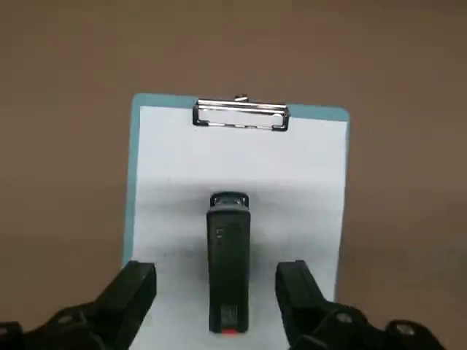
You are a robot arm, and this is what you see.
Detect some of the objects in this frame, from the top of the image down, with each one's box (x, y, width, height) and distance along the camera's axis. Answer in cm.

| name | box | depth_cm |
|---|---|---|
| blue clipboard | [123, 93, 227, 172] | 28.4 |
| white paper sheet | [131, 106, 216, 244] | 28.8 |
| black stapler | [207, 192, 43, 142] | 20.2 |

